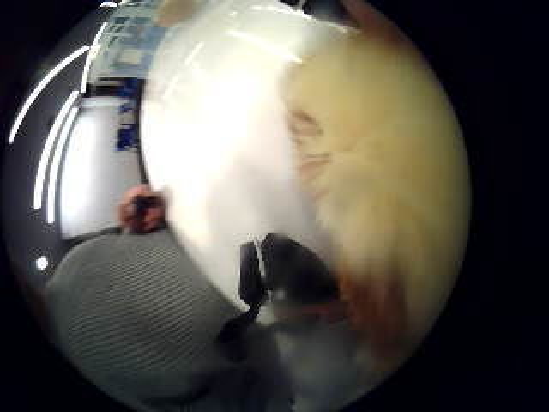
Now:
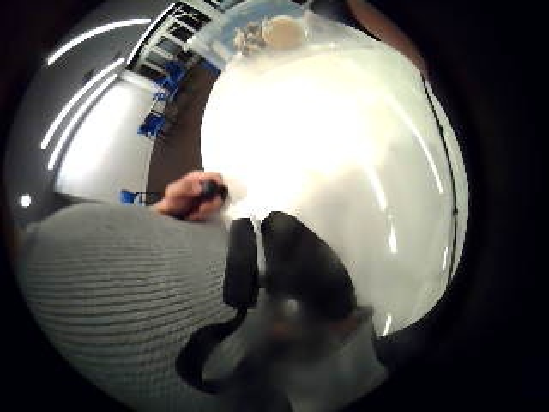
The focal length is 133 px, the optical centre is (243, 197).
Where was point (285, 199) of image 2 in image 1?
[198, 196]
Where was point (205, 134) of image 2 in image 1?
[142, 145]
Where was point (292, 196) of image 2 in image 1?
[201, 191]
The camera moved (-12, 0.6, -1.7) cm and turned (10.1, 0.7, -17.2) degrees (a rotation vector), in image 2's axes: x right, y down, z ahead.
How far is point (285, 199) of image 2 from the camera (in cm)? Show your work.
Same point in image 1: (198, 196)
Lens distortion: small
Without the rotation = (198, 196) rotated by (-10.1, -0.7, 17.2) degrees = (195, 206)
Parallax in x = 195 − 285 = -90 px
Pixels from centre = 195 − 243 = -48 px
Depth = (focal length × move right − pixels from centre × move ahead) / parallax = (133 × (-12) − (-48) × (-1.7)) / (-90) = (-1596 − 81.6) / (-90) = -1677.6 / (-90) = 18.6 cm
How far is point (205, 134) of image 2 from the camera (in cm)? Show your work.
Same point in image 1: (142, 145)
Lens distortion: too large to triangulate
Estimated depth ≈ 31.5 cm
